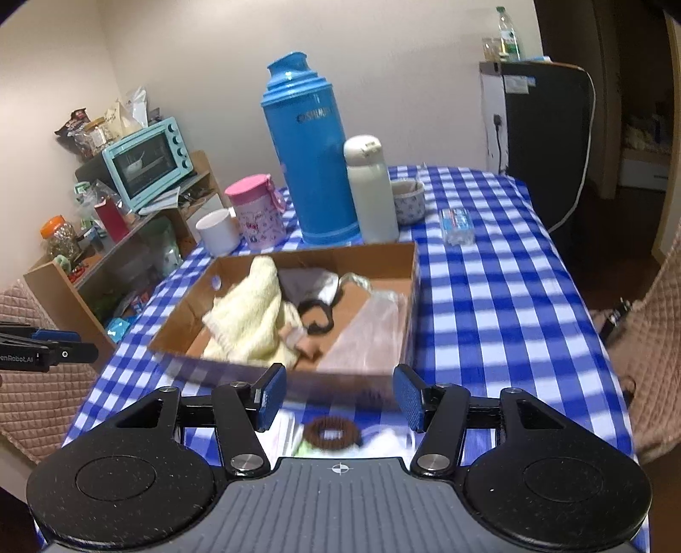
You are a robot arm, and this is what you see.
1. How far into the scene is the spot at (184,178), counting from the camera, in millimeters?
1281 mm
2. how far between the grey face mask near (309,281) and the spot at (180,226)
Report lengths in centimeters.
101.3 cm
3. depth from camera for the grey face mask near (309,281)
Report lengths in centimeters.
45.0 cm
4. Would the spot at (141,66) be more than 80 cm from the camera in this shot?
Yes
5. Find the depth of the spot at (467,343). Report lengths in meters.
0.347 m
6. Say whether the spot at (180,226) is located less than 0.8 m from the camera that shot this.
No
